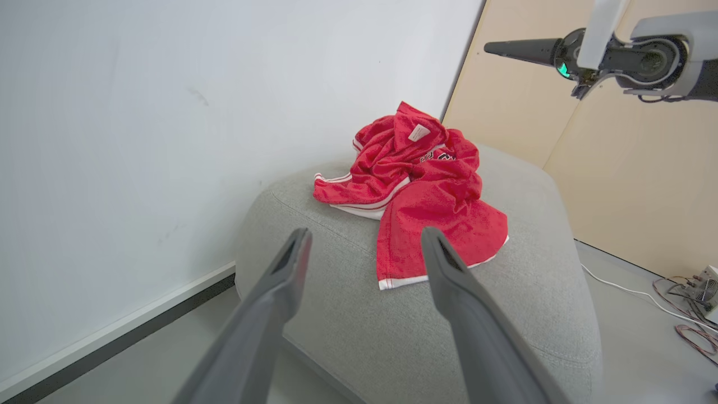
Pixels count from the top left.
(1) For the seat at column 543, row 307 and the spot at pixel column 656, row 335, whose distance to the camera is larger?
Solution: The spot at pixel column 656, row 335
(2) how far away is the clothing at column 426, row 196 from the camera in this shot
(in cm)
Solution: 35.3cm
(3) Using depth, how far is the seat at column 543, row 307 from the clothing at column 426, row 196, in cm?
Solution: 19.5cm
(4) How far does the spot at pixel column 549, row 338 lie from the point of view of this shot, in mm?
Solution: 305mm
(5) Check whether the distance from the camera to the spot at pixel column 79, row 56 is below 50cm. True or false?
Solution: True
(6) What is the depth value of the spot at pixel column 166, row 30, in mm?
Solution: 342mm
